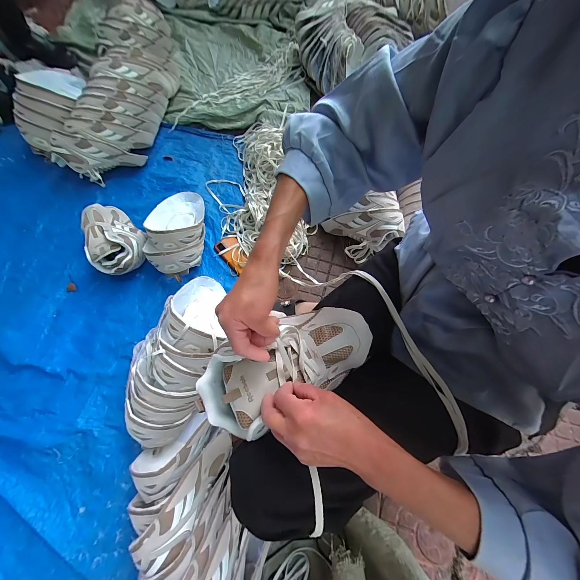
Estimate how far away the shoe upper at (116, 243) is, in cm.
74.3
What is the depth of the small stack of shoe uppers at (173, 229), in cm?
75.7
